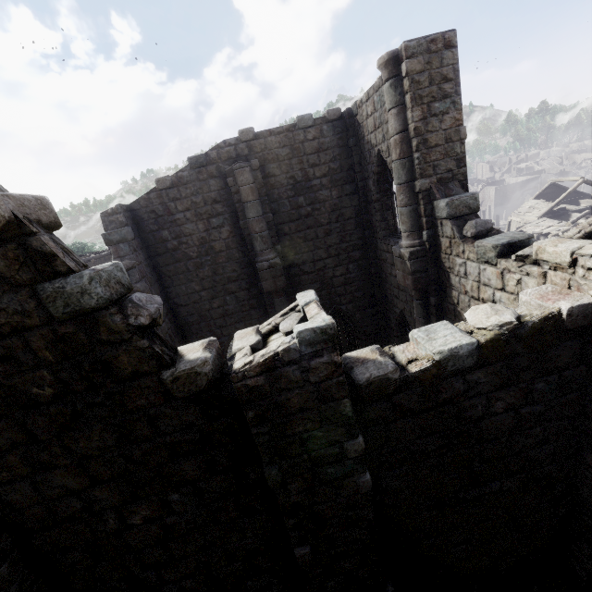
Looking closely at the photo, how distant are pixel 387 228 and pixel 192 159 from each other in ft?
26.0

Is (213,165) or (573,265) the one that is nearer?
(573,265)

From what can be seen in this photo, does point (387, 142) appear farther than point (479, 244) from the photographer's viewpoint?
Yes

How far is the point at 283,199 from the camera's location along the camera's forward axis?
40.1 ft

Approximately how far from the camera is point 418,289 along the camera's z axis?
8969 mm

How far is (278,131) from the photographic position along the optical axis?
37.5 feet

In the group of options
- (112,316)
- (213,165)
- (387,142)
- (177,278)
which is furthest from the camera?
(177,278)

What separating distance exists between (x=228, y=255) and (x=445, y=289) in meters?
8.43

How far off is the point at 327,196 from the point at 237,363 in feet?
33.7

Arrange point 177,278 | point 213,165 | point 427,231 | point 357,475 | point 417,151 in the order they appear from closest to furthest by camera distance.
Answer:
point 357,475
point 417,151
point 427,231
point 213,165
point 177,278

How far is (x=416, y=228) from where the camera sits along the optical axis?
8.31 metres

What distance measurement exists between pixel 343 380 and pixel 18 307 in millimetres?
3759

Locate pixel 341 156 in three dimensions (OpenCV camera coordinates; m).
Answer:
(1.85, -5.64, 11.98)

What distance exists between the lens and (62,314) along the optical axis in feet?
10.8

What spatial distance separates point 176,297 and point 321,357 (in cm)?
1091

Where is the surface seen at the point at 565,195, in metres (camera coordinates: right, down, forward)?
(28.37, -10.56, 31.14)

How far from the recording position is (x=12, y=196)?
303 cm

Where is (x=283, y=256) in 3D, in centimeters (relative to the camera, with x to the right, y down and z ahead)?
(-55, -172, 1294)

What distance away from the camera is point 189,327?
13.4 m

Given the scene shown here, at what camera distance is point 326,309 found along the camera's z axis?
45.6 ft

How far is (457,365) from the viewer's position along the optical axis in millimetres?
4184

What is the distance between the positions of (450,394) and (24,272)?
18.3ft

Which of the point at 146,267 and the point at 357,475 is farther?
the point at 146,267
